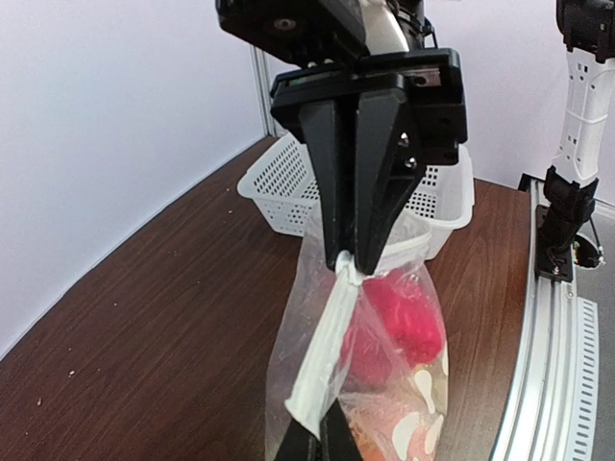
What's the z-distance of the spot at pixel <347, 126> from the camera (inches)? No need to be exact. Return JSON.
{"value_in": 6}
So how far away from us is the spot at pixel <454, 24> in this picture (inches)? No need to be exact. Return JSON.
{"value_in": 20}
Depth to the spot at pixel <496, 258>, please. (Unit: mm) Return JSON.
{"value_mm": 468}
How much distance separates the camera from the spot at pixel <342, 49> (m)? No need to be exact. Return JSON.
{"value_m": 0.11}
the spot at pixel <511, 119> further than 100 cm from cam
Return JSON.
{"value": false}
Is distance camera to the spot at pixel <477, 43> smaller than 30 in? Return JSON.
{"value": true}
